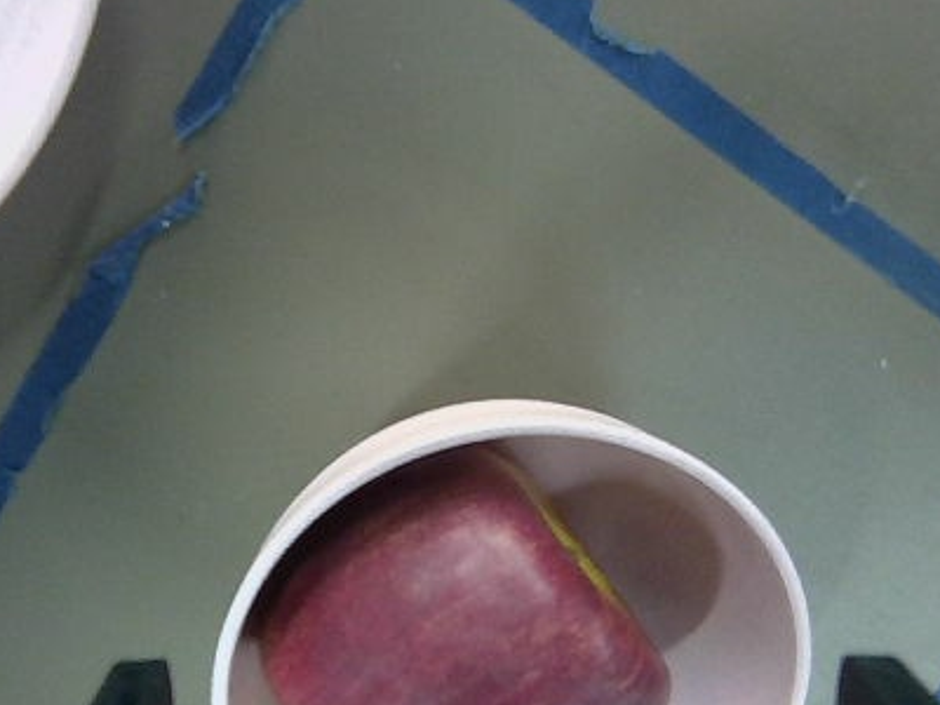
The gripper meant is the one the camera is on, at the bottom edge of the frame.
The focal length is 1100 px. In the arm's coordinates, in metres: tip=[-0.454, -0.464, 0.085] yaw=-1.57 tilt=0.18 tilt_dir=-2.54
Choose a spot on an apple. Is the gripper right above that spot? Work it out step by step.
Apple: at (461, 670)
Where the gripper would land: (458, 535)
Offset right in the image ≈ -0.001 m
Offset up in the image ≈ -0.023 m
Image right, in the arm's axes = (cos(yaw), sin(yaw)) = (cos(-1.57), sin(-1.57)) = (0.001, -1.000)
Image up, in the arm's axes = (-sin(yaw), cos(yaw)) = (1.000, 0.001)
Move = offset right × image right + offset up × image up = -0.001 × (0.001, -1.000) + (-0.023) × (1.000, 0.001) = (-0.023, 0.001) m
New position = tip + move = (-0.454, -0.464) + (-0.023, 0.001) = (-0.477, -0.463) m
Distance to move = √((-0.023)² + 0.001²) = 0.023 m
Lined up (within 0.02 m)? 0.023 ≥ 0.02, so no
